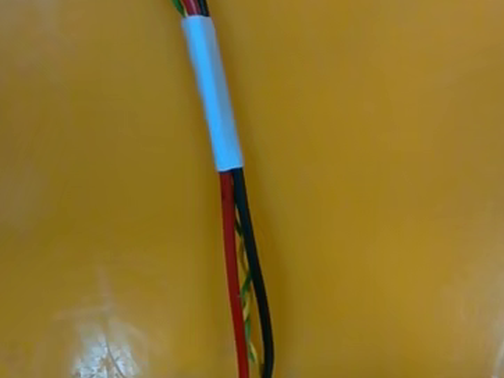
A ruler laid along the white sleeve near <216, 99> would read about 25 mm.
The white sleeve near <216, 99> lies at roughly 87 mm from the camera.
